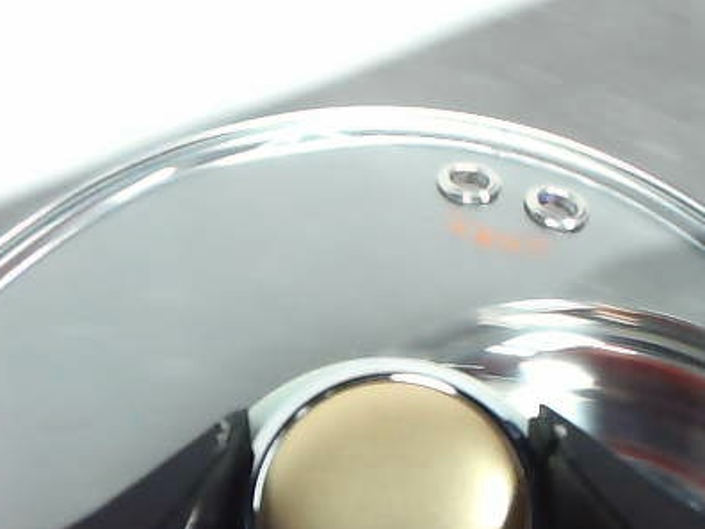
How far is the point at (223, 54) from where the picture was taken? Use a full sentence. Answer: The point at (223, 54) has a depth from the camera of 74.8 centimetres.
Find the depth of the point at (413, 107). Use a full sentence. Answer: Measured from the camera, the point at (413, 107) is 78.4 centimetres away.
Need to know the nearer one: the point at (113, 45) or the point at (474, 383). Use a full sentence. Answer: Between the point at (474, 383) and the point at (113, 45), the nearer to the camera turns out to be the point at (474, 383).
